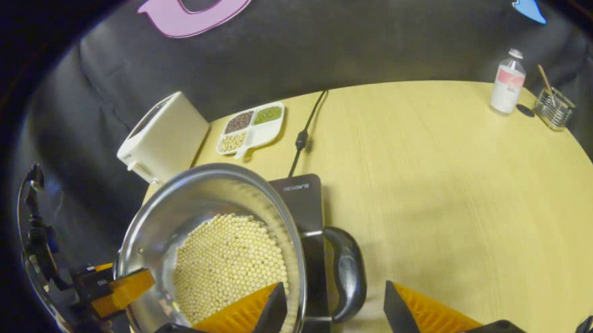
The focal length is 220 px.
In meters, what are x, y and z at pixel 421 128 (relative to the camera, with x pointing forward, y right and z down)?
(0.334, 0.216, -0.087)

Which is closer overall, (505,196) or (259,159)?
(505,196)

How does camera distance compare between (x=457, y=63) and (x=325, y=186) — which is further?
(x=457, y=63)

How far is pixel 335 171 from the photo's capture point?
33.1cm

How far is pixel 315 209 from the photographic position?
0.254m

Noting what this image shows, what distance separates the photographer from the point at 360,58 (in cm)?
44.5

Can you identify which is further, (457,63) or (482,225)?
(457,63)

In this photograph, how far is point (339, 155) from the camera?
351 mm

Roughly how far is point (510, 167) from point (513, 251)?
16.7 centimetres

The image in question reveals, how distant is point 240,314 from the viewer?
0.091 meters

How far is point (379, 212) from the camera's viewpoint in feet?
0.856

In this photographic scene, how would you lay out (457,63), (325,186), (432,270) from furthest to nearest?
(457,63) > (325,186) > (432,270)

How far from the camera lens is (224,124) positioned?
0.552 m

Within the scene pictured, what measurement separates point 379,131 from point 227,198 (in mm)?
278

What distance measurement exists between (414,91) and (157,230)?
1.935ft

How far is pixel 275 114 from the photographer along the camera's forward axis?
18.43 inches

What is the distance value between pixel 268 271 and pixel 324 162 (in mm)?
210

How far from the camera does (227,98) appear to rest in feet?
1.848

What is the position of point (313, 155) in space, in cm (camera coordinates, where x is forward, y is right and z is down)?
(37.0, 2.8, -2.1)

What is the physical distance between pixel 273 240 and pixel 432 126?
1.114ft

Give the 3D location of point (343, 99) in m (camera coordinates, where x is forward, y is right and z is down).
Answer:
(0.465, 0.099, -0.177)

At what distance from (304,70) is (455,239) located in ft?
1.673

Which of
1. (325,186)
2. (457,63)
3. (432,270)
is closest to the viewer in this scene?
(432,270)
